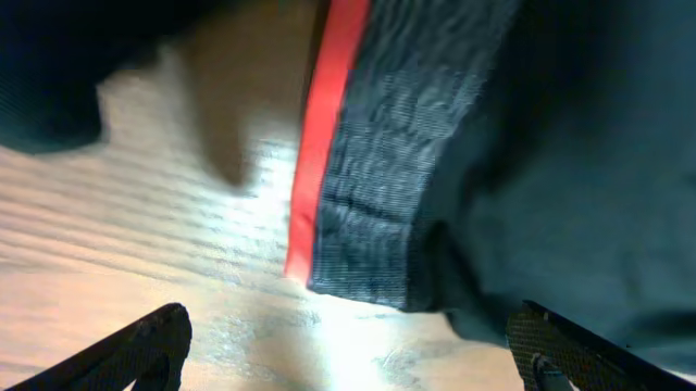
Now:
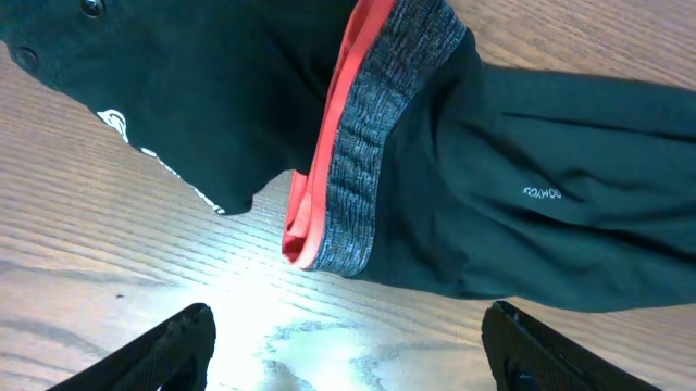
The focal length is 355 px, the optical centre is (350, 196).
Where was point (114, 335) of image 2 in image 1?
out of view
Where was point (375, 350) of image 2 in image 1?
[412, 346]
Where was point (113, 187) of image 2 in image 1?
out of view
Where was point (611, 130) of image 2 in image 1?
out of view
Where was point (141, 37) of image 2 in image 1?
out of view
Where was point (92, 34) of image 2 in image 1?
out of view
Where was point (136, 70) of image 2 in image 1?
out of view
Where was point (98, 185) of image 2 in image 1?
out of view
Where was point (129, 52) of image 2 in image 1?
out of view
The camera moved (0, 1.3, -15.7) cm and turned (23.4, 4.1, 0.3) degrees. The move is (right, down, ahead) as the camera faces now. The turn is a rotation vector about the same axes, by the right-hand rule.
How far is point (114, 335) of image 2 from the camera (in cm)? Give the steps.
In image 1: out of view, so can't triangulate
Depth ≈ 26.2 cm
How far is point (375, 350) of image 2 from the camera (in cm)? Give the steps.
In image 1: (412, 346)
Lens distortion: small
With the camera's turn undone = (412, 346) rotated by (-23.4, -4.1, -0.3) degrees = (403, 563)
Disparity in y = 563 - 350 = 213 px
Pixels from centre = 563 - 196 = 367 px
Depth = (focal length * move down - pixels from centre * move ahead) / disparity = (355 * 1.3 - 367 * (-15.7)) / 213 = (461.5 - (-5761.9)) / 213 = 6223.4 / 213 = 29.2 cm
